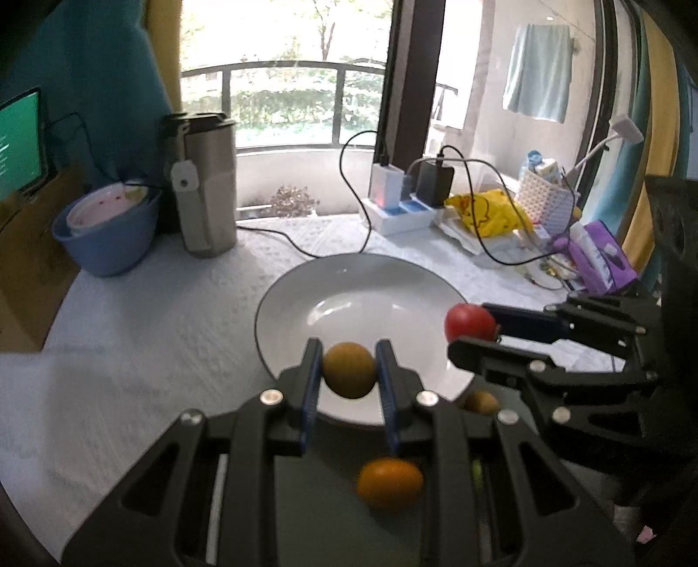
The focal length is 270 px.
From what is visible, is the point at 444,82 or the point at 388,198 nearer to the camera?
the point at 388,198

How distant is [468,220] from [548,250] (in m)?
0.163

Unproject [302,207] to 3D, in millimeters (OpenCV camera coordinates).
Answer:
(-266, -445, 1564)

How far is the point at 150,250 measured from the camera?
28.4 cm

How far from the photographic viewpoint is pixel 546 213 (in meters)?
0.355

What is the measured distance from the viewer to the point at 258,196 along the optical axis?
5.487 ft

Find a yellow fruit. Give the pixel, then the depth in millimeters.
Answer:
[349,370], 102 millimeters

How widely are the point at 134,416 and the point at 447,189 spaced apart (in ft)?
1.509

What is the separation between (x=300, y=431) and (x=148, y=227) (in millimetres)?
301

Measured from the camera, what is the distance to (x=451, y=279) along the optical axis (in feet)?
0.973

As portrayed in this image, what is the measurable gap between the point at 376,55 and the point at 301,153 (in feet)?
3.037

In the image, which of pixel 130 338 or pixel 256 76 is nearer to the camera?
pixel 130 338

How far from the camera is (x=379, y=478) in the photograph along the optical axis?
0.110 m

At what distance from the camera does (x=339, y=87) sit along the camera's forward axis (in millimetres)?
1476

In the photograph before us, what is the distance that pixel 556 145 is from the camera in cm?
101.1

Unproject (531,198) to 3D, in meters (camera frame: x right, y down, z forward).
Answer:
(0.332, -0.148, 0.378)

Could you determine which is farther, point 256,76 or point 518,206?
point 256,76

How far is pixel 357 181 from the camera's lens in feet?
6.064
